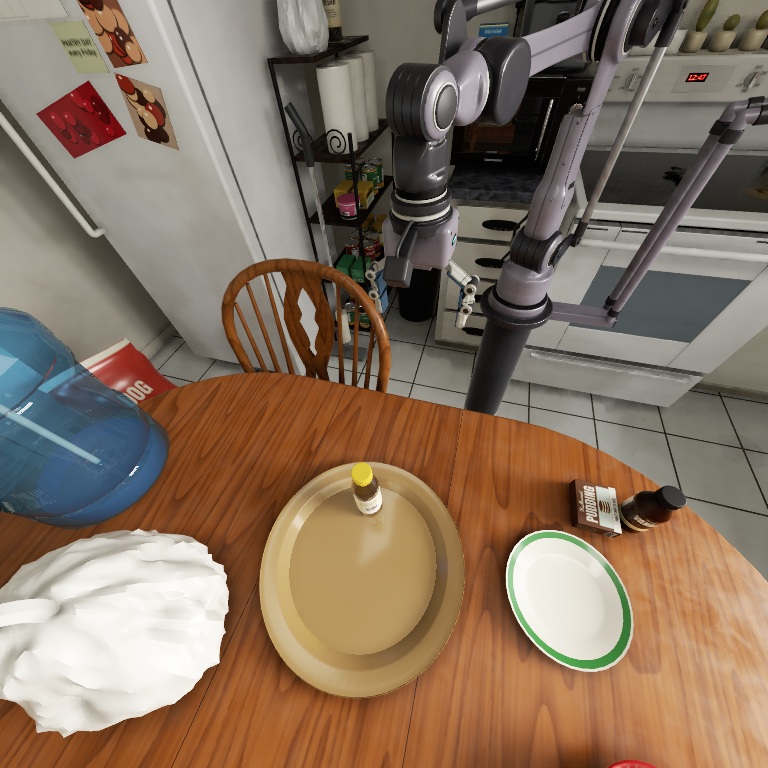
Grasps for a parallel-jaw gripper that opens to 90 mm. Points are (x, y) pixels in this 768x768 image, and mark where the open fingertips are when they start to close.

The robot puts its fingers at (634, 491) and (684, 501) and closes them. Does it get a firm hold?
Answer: Yes

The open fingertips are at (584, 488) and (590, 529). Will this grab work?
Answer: No

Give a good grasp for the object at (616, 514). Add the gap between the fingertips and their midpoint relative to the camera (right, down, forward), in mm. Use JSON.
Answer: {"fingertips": [[659, 480], [671, 528]], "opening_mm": 79, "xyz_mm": [454, 194, 506]}

